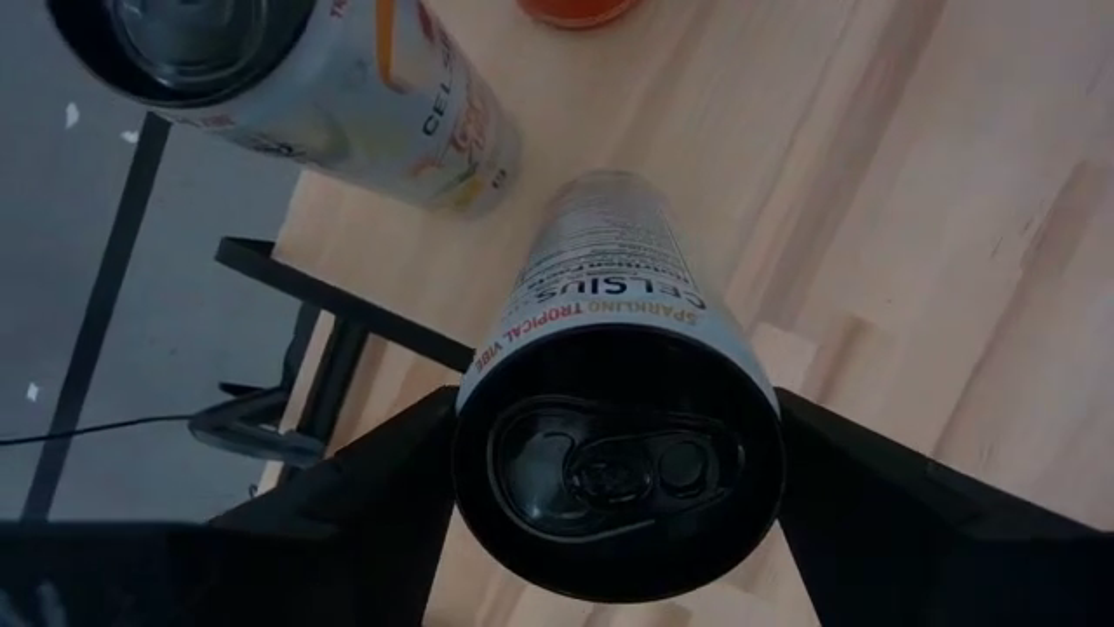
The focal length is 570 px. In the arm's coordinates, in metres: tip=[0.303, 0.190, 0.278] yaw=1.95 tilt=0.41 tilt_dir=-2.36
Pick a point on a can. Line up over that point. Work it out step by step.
Can: at (620, 458)
Spot straight below the gripper: (613, 417)
Error right in the image ≈ 0.003 m
Error up in the image ≈ -0.003 m
Image right, in the arm's axes = (cos(yaw), sin(yaw)) = (cos(1.95), sin(1.95)) = (-0.370, 0.929)
Image up, in the arm's axes = (-sin(yaw), cos(yaw)) = (-0.929, -0.370)
Move = error right × image right + error up × image up = 0.003 × (-0.370, 0.929) + (-0.003) × (-0.929, -0.370) = (0.002, 0.004) m
Goal = tip + move = (0.303, 0.190) + (0.002, 0.004) = (0.305, 0.194) m
Length of the move = √(0.002² + 0.004²) = 0.004 m
Lined up before the move (within 0.02 m)? 0.004 < 0.02, so yes
